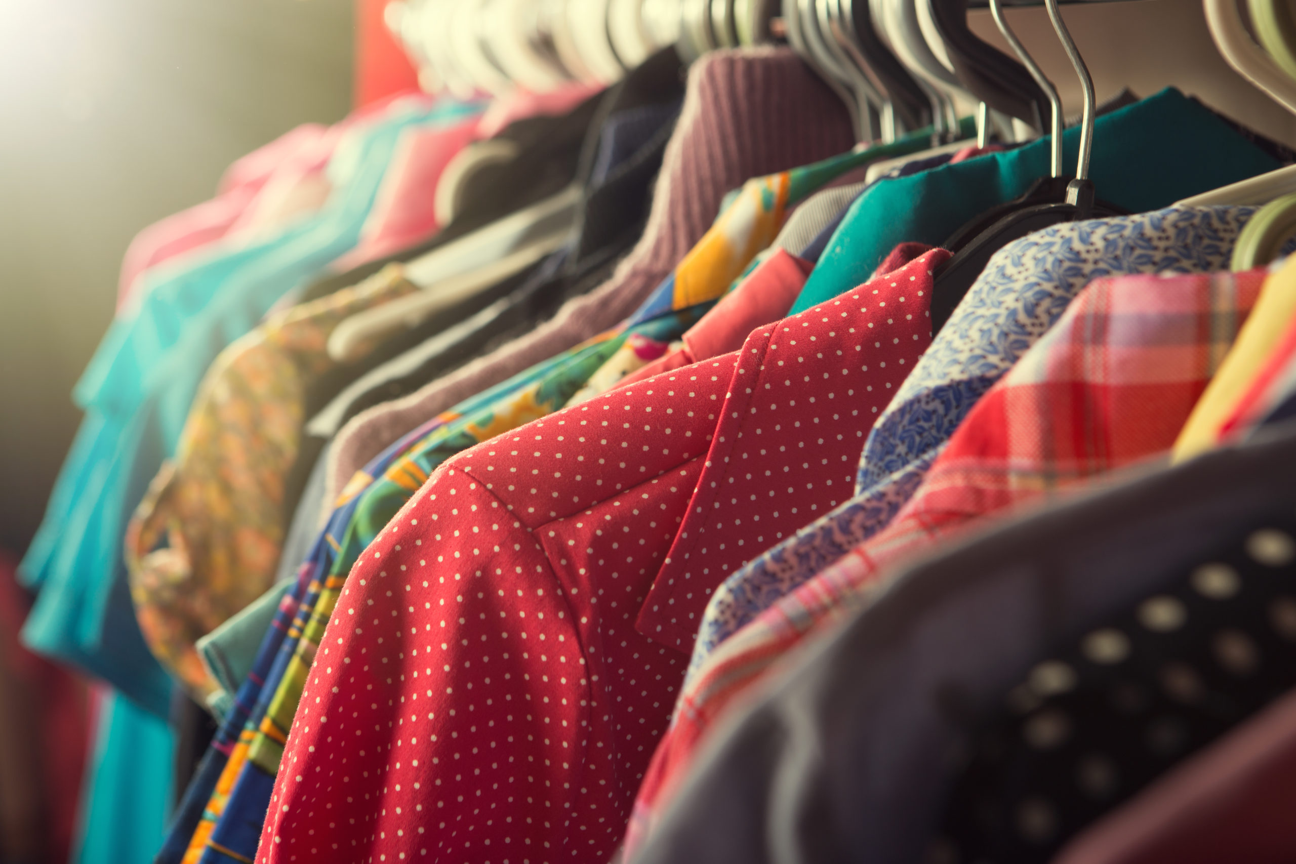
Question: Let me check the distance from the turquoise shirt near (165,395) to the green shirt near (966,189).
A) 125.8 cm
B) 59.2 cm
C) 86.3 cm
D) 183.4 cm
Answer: B) 59.2 cm

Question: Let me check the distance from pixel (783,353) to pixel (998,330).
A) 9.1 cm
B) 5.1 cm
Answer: A) 9.1 cm

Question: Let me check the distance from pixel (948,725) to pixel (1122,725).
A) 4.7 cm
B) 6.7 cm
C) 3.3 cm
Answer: A) 4.7 cm

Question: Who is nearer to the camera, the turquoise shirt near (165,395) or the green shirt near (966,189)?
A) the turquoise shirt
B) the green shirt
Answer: B) the green shirt

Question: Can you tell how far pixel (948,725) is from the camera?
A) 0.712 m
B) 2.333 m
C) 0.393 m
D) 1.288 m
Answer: C) 0.393 m

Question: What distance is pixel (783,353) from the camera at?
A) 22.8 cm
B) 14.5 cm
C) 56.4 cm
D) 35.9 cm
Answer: C) 56.4 cm

